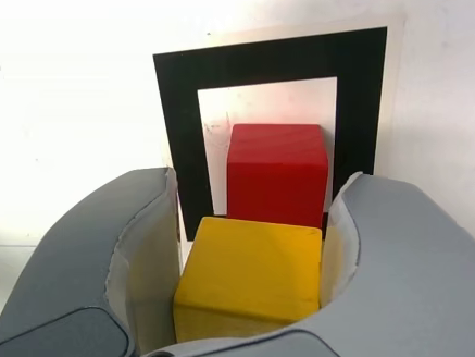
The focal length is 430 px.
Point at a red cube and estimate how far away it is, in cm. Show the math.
Pixel: (276, 161)
Edges: (227, 175), (327, 175)
Apparent size = 327 − 227 = 100 px
Actual size ≈ 3.9 cm
Distance = focal length × actual size / apparent size = 430 × 3.9 / 100 = 16.8 cm
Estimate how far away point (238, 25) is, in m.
0.177
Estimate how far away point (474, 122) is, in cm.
18.0
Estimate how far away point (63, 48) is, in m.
0.198
